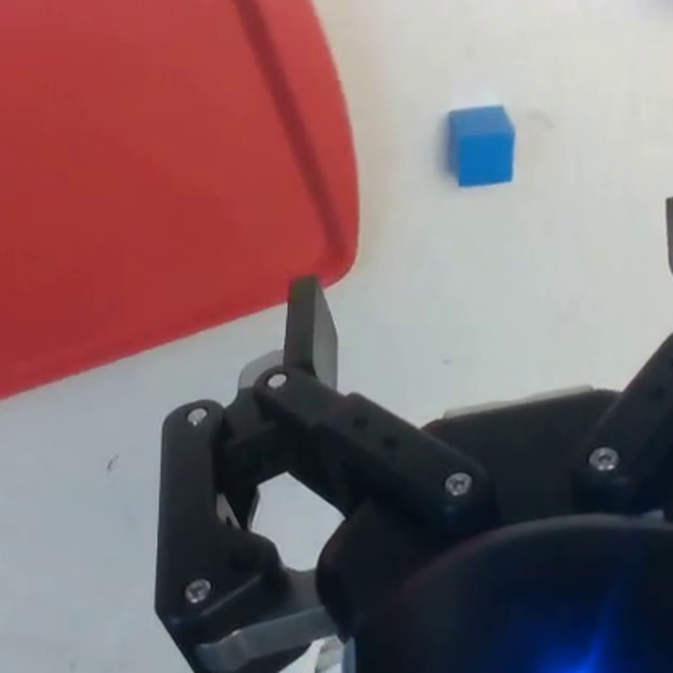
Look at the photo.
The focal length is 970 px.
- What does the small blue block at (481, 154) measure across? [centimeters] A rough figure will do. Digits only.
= 3
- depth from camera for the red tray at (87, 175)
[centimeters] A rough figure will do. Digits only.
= 51
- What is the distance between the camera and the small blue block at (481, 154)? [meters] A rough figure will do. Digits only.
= 0.50
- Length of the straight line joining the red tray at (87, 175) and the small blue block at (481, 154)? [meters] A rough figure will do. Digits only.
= 0.20
